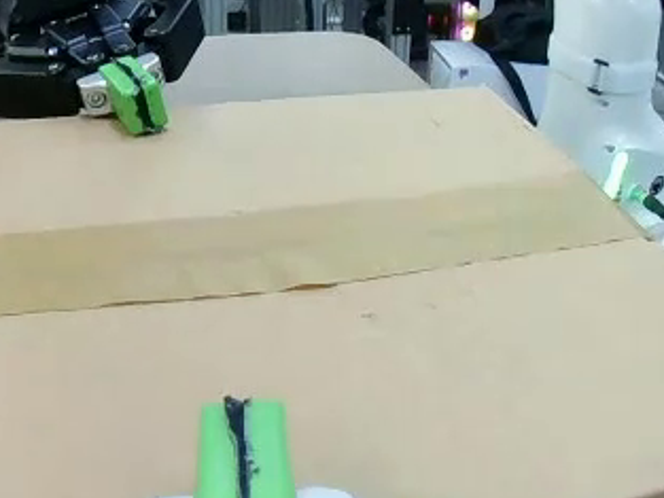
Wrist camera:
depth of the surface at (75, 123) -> 32.3 cm
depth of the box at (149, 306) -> 20.1 cm
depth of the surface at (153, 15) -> 38.1 cm
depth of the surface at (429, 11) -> 240.2 cm
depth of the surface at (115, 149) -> 30.0 cm
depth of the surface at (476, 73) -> 204.5 cm
